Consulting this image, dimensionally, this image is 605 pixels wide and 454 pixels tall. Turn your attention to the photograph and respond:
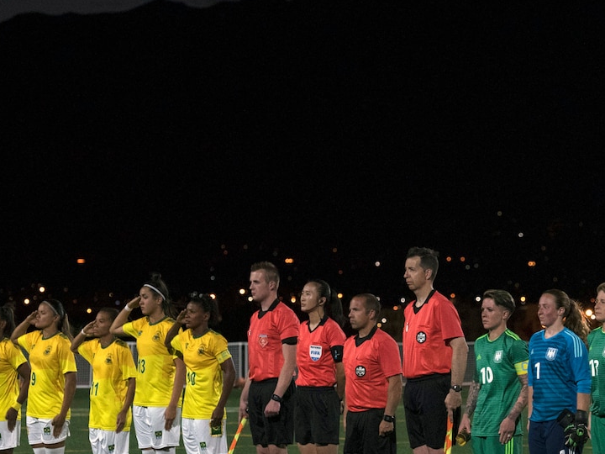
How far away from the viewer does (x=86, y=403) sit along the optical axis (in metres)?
42.2

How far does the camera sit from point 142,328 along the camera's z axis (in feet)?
56.4

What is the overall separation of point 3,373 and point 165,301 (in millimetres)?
1675

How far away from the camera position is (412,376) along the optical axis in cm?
1494

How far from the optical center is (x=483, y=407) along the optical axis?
48.5ft

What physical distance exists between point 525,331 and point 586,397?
61733 millimetres

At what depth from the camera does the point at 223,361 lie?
655 inches

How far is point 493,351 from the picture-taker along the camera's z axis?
1467cm

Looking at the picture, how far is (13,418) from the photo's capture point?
695 inches

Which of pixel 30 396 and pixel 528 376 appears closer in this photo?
pixel 528 376

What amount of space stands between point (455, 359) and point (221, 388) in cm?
259

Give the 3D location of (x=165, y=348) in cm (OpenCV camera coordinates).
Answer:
(-111, 99, 1692)

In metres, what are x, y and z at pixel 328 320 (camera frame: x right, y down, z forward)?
(0.20, 0.71, 15.65)

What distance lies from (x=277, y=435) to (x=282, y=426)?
0.09 meters

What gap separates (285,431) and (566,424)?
276 cm

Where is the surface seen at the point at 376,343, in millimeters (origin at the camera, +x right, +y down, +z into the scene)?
(556, 870, 15370)

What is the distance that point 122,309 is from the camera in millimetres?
18274

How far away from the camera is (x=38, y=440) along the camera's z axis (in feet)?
57.2

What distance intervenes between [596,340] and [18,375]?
5531 millimetres
